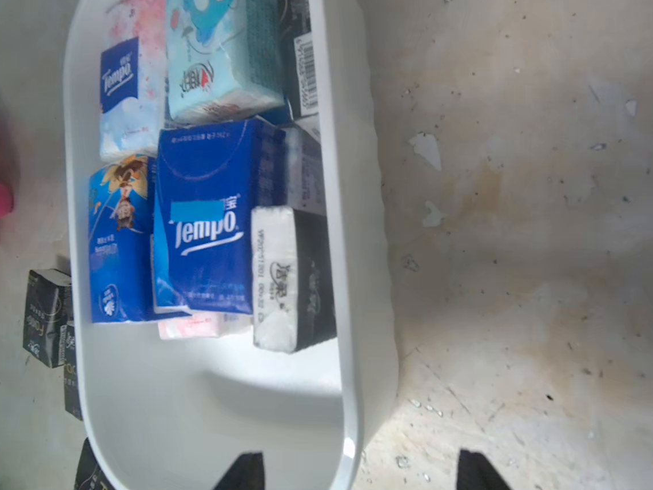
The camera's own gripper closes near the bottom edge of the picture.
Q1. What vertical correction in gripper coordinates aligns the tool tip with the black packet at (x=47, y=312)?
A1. Down 78 millimetres

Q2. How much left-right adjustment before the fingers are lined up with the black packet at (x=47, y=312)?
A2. Left 229 millimetres

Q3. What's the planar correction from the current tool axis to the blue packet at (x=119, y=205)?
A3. Left 106 millimetres / up 28 millimetres

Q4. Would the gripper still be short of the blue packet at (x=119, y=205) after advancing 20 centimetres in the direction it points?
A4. No

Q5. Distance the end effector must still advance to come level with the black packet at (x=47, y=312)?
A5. Roughly 180 millimetres

